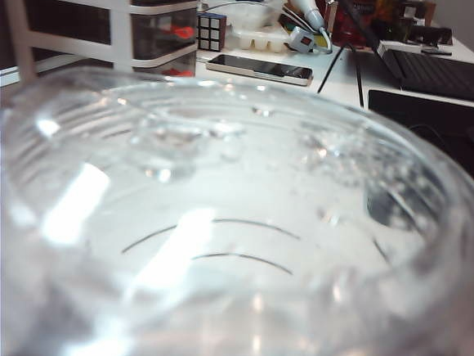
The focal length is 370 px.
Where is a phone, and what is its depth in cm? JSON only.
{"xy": [240, 65], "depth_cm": 58.4}
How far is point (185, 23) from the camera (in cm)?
42.0
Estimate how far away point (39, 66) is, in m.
0.408
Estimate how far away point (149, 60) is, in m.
0.376
